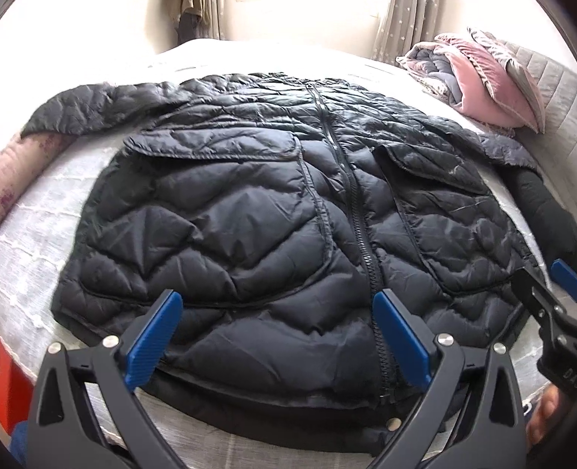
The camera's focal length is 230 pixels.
how far away is the surface at (372, 100) from the surface at (336, 141)
In centimetres, please. Number only.
22.0
Which one is deeper in the image, the surface at (214, 305) or the surface at (336, 141)?
surface at (336, 141)
What depth would a depth sensor at the camera report for the surface at (345, 393)? In centimetres, please. Number only.
10.6
From where this photo was taken, how far away is the surface at (215, 179)? In centimetres, please. Number only.
18.3
